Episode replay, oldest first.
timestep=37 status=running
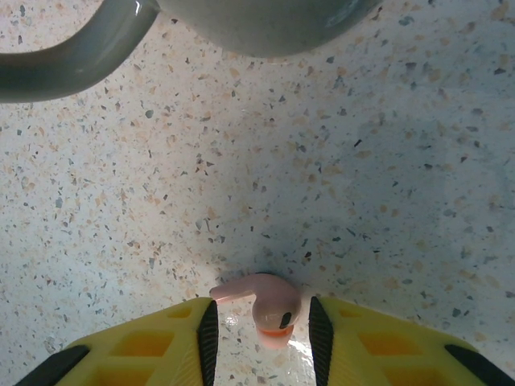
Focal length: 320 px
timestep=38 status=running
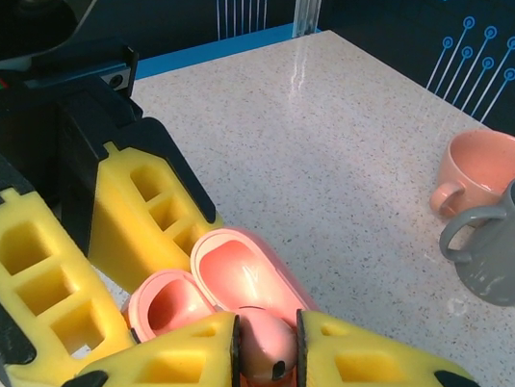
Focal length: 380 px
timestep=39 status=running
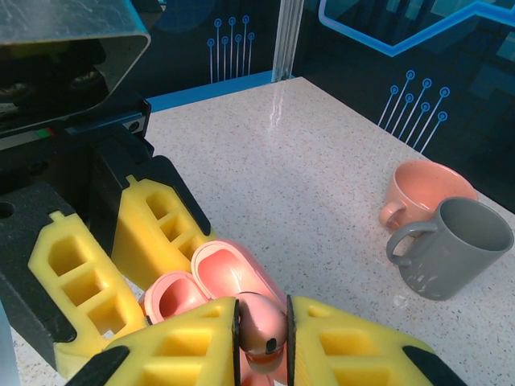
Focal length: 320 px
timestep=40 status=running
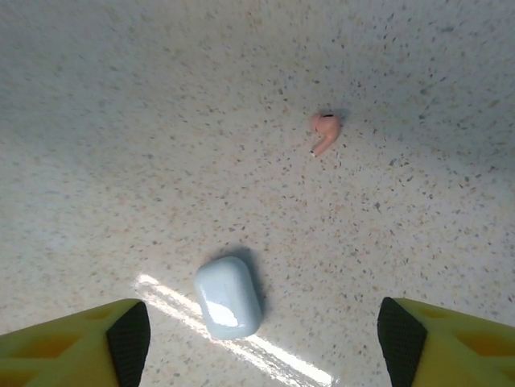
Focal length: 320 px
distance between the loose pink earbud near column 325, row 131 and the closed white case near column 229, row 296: 13.6 cm
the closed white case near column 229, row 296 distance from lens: 22.8 cm
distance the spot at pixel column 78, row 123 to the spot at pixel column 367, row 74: 25.8 cm
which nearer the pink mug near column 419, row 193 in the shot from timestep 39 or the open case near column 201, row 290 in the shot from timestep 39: The open case
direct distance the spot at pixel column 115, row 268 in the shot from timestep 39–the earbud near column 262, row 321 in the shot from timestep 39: 5.4 cm
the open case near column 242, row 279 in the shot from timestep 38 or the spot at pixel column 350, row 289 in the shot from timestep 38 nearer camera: The open case near column 242, row 279 in the shot from timestep 38
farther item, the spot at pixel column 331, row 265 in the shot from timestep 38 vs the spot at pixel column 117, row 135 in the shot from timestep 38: The spot at pixel column 331, row 265 in the shot from timestep 38
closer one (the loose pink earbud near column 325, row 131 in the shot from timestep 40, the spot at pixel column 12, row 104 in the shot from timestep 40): The loose pink earbud near column 325, row 131 in the shot from timestep 40
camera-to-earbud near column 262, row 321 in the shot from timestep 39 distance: 8.3 cm
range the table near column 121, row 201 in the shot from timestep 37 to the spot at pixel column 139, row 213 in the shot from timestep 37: 1.0 cm
